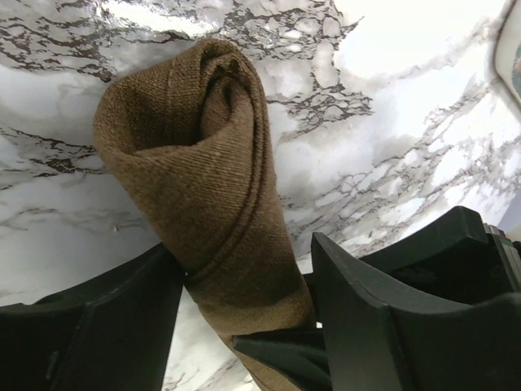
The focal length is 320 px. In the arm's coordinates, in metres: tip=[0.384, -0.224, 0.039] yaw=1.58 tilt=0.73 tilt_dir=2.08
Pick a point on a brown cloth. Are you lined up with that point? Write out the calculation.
Brown cloth: at (181, 128)
Spot straight below the gripper: (249, 239)
Offset right in the image ≈ -0.022 m
Offset up in the image ≈ 0.057 m
Image right, in the arm's axes = (cos(yaw), sin(yaw)) = (cos(1.58), sin(1.58)) = (-0.009, 1.000)
Image up, in the arm's axes = (-sin(yaw), cos(yaw)) = (-1.000, -0.009)
Move = offset right × image right + offset up × image up = -0.022 × (-0.009, 1.000) + 0.057 × (-1.000, -0.009) = (-0.057, -0.023) m
Goal = tip + move = (0.384, -0.224) + (-0.057, -0.023) = (0.327, -0.247) m
Length of the move = √((-0.057)² + (-0.023)²) = 0.061 m
Lined up (within 0.02 m)? 0.061 ≥ 0.02, so no
